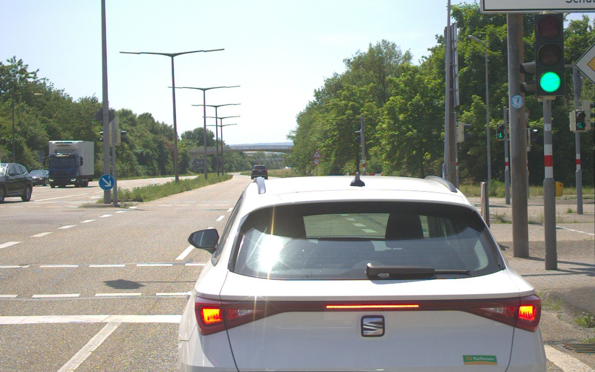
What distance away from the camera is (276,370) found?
13.9ft

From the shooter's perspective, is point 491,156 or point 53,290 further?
point 491,156

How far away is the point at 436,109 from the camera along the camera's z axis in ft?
215

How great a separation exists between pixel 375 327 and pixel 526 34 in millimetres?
58579

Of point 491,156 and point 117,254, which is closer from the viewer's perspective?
point 117,254

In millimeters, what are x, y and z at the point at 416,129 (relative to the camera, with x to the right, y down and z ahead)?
(7203, -3095, 63011)

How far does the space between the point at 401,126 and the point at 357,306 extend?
197 ft

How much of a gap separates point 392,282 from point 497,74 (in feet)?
153

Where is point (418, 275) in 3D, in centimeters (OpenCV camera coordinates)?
(50, 38, 433)

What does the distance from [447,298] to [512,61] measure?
56875 mm

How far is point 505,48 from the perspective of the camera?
6067cm

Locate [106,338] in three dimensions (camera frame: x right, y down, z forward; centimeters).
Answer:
(-165, 135, 926)

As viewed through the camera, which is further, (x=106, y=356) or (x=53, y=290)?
(x=53, y=290)

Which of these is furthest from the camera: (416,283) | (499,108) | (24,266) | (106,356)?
(499,108)

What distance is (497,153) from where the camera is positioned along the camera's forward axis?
59243 mm

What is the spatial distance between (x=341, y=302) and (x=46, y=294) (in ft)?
29.0

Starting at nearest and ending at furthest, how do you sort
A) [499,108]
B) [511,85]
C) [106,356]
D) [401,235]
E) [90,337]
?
[401,235] < [106,356] < [90,337] < [499,108] < [511,85]

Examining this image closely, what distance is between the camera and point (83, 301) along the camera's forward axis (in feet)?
39.0

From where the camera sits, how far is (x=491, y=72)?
60.5m

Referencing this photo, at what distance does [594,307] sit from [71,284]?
665cm

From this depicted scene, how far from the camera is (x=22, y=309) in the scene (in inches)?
442

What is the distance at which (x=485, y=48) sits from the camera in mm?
60209

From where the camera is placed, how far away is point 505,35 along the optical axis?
199ft
